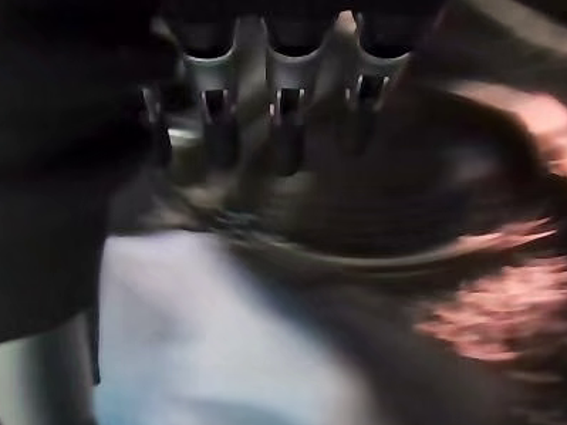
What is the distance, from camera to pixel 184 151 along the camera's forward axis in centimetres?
17.0

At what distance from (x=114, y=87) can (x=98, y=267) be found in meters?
0.029

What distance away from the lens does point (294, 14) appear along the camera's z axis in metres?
0.078

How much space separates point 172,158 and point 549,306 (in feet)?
0.497

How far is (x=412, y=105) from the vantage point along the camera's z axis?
0.614 ft

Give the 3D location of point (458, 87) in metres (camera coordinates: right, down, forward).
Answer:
(0.067, -0.048, 0.193)

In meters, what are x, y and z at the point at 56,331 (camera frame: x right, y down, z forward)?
(-0.035, 0.018, 0.064)

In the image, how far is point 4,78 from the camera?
4.7 centimetres

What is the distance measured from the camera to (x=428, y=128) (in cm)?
18.8

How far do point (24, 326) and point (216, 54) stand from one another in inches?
3.03

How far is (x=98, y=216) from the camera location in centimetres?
6.2

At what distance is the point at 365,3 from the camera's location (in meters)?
0.077

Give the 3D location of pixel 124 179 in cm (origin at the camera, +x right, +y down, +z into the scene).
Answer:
(-2.2, -0.5, 6.1)

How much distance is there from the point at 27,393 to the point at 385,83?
11.0cm

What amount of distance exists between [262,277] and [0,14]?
142 millimetres

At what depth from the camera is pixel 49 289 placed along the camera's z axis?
60 millimetres

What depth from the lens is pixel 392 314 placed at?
0.579ft
